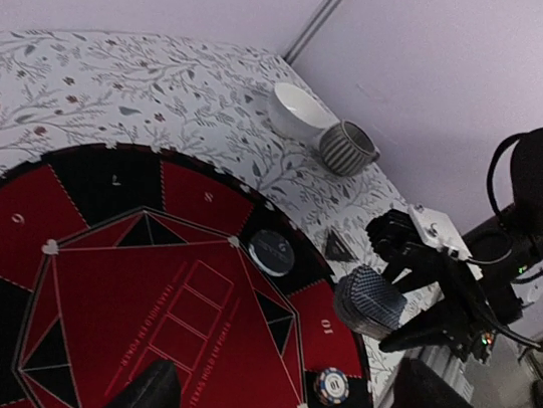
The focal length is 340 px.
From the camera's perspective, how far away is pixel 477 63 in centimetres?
62.4

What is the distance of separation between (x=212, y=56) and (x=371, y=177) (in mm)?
425

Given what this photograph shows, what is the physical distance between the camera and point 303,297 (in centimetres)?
40.2

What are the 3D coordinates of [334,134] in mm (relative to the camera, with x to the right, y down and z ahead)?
(113, -126, 600)

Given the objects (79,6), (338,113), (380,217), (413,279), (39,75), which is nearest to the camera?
(380,217)

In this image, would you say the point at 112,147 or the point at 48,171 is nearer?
the point at 48,171

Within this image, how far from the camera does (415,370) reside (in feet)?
0.262

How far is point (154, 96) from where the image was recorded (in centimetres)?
47.5

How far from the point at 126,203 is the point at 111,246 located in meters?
0.056

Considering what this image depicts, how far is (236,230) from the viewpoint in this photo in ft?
1.340

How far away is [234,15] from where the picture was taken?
0.669 m

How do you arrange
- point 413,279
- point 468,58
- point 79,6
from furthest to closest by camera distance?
point 468,58
point 79,6
point 413,279

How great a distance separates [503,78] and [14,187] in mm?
862

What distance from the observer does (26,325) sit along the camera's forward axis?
0.214 metres

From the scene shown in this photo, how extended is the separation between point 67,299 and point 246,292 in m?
0.184

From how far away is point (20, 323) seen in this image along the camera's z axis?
0.211 m

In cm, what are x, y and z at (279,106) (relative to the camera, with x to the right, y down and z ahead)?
(1.3, -16.1, 54.8)

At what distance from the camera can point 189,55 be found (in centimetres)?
60.5

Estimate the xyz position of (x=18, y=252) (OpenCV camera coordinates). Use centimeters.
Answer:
(-22.2, 4.2, 24.2)

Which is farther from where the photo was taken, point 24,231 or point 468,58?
point 468,58

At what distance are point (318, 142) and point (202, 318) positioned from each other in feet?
1.503

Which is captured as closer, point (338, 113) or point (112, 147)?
point (112, 147)

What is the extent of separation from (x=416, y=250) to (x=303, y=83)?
714mm
